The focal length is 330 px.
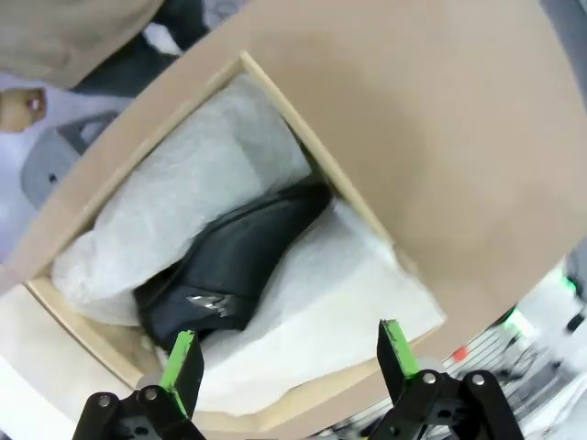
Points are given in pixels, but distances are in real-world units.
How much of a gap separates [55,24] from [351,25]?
34.3 centimetres

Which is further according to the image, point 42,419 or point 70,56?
point 42,419

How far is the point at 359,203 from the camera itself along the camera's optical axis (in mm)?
282

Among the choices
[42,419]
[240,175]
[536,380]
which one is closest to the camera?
[240,175]

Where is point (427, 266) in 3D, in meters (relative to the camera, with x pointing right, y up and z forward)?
(0.190, -0.052, 0.440)

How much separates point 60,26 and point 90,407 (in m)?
0.396

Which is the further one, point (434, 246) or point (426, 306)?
point (434, 246)

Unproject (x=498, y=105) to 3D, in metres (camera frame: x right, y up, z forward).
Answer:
(0.280, 0.168, 0.370)

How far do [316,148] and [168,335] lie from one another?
0.861 ft

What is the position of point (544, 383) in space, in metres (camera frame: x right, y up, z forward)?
(0.801, -0.490, 0.754)

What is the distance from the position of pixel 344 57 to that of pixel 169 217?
260mm

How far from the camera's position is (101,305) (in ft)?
1.097

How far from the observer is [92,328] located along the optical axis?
1.104ft

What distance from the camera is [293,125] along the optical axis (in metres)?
0.262

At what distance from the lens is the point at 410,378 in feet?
0.331

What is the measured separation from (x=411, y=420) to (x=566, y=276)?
826 mm

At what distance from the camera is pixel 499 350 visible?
2.285 ft

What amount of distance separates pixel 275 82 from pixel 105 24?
0.237 m

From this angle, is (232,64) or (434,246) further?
(434,246)

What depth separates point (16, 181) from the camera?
4.093 feet

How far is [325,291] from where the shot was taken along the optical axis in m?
0.305

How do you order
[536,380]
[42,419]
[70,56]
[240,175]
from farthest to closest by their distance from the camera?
[536,380] > [42,419] > [70,56] > [240,175]

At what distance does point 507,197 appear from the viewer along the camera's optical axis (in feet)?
1.363
